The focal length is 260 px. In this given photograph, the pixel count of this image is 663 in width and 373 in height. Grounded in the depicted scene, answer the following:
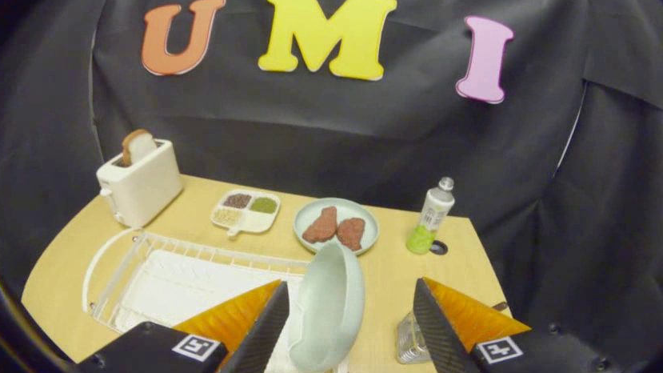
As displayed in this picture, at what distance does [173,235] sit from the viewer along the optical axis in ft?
1.682

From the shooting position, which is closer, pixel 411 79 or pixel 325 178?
pixel 411 79

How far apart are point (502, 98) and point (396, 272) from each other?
64.0cm

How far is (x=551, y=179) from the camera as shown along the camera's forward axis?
68.5 cm

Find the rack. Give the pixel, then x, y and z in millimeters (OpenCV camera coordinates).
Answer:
(157,274), at (-350, 198, 393)

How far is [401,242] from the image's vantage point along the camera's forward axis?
1.962ft

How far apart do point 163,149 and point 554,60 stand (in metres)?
1.192

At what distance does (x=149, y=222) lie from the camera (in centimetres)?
52.1

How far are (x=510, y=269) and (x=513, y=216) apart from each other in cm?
26.4

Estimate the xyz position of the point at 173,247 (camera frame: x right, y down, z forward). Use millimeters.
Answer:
(-345, 150, 467)

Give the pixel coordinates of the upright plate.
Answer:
[326,310]

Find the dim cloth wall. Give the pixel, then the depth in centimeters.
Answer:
(350,122), 70.7 centimeters

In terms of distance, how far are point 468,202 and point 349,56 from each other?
65.9 centimetres

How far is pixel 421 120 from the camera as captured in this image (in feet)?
2.226

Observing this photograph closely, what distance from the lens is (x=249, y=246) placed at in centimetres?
53.0

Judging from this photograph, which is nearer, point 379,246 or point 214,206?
point 379,246

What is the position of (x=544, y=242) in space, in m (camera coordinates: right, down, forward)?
(0.754, 0.238, 0.666)

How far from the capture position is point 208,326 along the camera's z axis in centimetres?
8.5

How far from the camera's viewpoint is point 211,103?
691mm

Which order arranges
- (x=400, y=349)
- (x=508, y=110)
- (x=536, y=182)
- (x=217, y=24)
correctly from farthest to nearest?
(x=536, y=182), (x=508, y=110), (x=217, y=24), (x=400, y=349)
